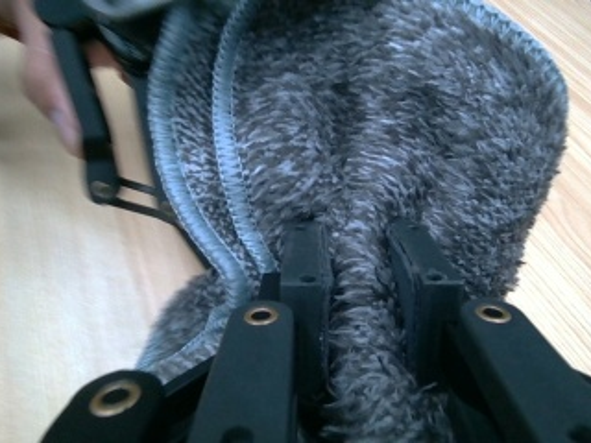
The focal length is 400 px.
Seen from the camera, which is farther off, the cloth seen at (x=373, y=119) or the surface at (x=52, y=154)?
The surface at (x=52, y=154).
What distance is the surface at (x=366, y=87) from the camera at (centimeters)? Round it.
12 centimeters.
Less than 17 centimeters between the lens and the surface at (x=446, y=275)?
Yes.
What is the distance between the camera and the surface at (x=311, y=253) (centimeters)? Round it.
9 centimeters.
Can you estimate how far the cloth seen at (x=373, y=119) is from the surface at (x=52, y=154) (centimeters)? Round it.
24 centimeters.
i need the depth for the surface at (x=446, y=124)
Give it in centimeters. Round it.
12 centimeters.
